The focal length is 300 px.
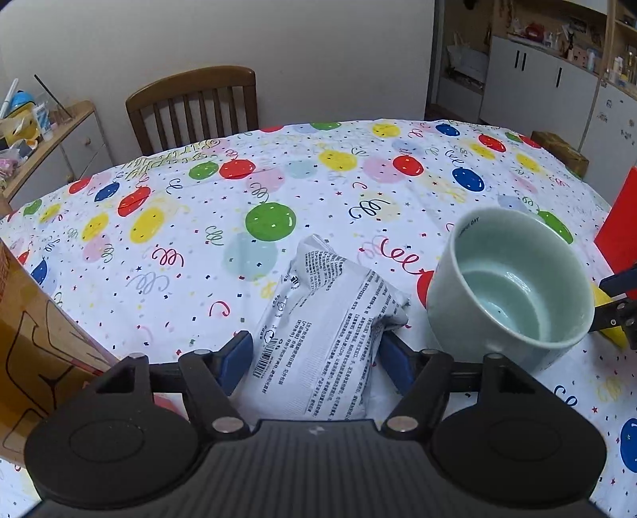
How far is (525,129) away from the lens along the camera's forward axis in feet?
5.335

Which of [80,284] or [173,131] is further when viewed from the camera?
[173,131]

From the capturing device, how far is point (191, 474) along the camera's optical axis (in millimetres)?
42

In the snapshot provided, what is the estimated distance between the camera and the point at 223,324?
0.186 metres

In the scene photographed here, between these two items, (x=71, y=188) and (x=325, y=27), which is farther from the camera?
(x=325, y=27)

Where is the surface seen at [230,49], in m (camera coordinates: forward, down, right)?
(0.757, -0.706, -0.278)

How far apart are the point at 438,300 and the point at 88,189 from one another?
1.456ft

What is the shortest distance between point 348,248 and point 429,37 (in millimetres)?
1175

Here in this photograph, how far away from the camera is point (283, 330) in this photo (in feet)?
0.449

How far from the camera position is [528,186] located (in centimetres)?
29.6

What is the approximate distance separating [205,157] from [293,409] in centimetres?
32.8

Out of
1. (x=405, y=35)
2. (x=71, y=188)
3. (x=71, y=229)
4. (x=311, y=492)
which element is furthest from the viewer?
(x=405, y=35)

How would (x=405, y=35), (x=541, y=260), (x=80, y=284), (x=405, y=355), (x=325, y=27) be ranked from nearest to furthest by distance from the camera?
(x=405, y=355) < (x=541, y=260) < (x=80, y=284) < (x=325, y=27) < (x=405, y=35)

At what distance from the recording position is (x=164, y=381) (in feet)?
0.281

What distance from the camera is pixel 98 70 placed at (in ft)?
2.048

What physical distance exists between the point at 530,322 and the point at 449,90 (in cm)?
298.4

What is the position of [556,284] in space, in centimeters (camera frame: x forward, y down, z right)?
(12.9, 1.1, 13.7)

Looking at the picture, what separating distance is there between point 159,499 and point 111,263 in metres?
0.253

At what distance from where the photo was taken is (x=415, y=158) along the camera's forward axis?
32.6cm

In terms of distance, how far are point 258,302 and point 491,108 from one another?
2.601 m

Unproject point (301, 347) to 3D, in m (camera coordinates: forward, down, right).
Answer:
(0.129, 0.036, -0.006)

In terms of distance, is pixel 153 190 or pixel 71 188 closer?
pixel 153 190

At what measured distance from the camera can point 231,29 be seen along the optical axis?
2.321ft
